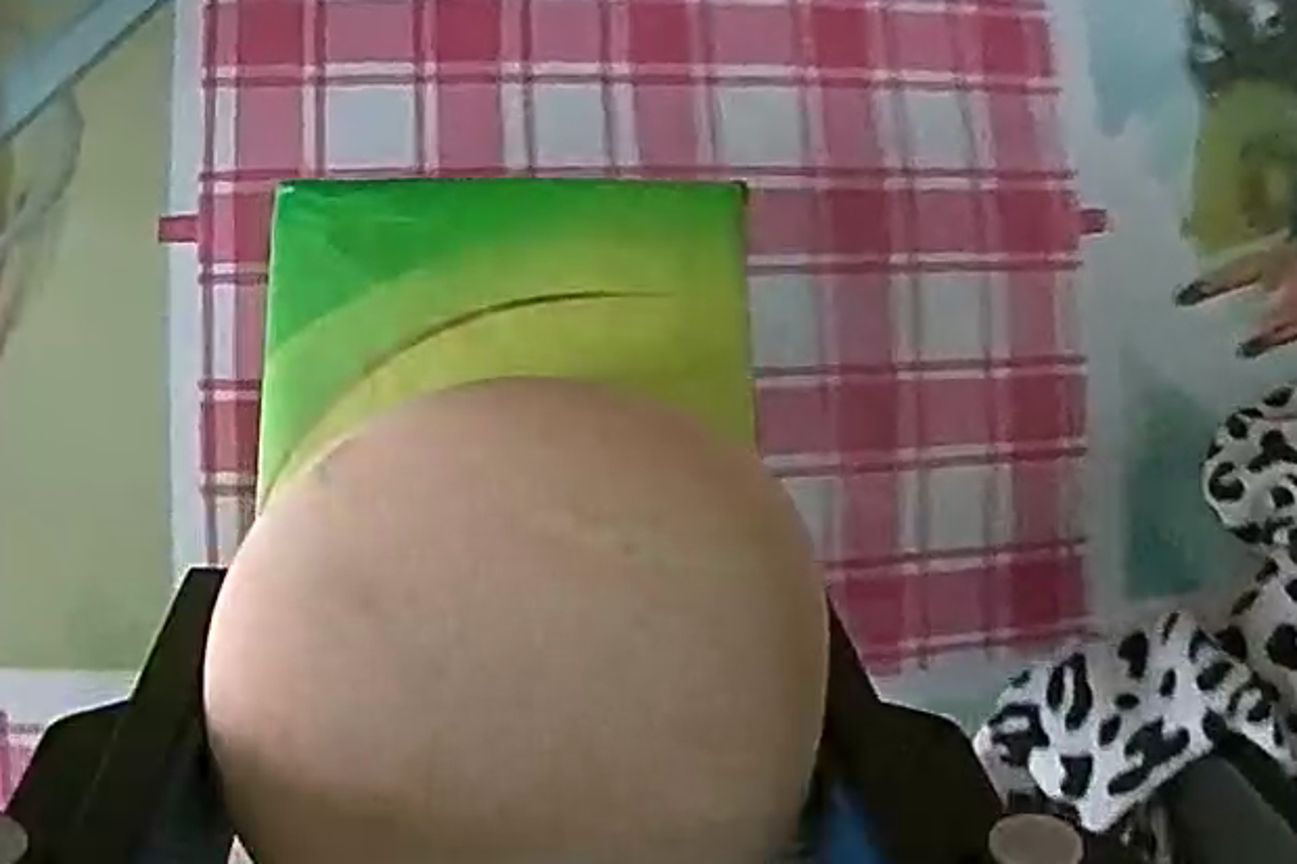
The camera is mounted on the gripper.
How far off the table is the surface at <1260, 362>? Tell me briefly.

It's 0.0 inches up.

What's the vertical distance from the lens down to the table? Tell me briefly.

The camera is at 6.3 inches.

